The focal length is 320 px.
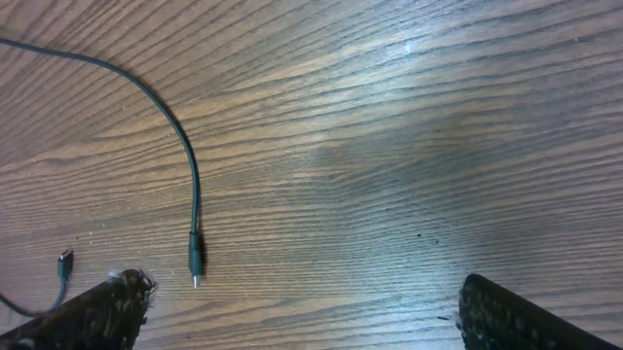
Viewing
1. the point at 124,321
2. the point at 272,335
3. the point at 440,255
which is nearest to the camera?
the point at 124,321

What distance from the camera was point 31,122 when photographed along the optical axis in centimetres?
28.9

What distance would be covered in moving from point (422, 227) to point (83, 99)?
28.4cm

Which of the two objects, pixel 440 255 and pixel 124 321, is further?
pixel 440 255

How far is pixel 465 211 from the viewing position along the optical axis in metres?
0.18

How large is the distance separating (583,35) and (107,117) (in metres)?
0.31

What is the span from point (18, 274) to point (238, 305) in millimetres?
298

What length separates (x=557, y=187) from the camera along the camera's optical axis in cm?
16.6

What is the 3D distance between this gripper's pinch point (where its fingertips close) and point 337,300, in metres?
0.15

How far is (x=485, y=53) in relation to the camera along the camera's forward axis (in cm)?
16.1

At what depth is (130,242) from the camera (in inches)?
11.32

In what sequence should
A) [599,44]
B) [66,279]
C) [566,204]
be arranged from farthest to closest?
1. [66,279]
2. [566,204]
3. [599,44]

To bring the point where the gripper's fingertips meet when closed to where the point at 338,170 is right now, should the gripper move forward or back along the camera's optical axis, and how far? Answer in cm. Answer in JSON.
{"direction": "forward", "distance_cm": 10.9}

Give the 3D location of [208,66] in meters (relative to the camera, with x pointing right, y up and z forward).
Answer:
(-0.068, 0.073, 0.215)

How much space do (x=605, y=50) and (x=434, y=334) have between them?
0.19 m

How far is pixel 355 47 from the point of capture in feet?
0.59

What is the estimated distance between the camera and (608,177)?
0.516ft

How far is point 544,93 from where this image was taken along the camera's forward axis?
0.16 meters

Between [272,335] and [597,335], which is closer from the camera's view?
[597,335]

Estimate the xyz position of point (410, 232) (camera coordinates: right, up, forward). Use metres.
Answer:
(0.064, -0.038, 0.199)

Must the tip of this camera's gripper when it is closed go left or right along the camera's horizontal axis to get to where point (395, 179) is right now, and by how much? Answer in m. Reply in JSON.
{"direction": "right", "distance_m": 0.053}

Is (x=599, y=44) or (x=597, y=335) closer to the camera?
(x=599, y=44)

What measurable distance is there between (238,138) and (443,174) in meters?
0.14

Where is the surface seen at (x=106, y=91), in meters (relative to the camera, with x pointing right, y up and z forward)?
(-0.162, 0.065, 0.251)

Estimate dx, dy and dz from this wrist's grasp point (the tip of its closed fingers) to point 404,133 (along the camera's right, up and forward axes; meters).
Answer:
(0.056, 0.058, 0.090)

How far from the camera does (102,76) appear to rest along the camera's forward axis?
248 millimetres

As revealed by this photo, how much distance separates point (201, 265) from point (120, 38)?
0.19 metres
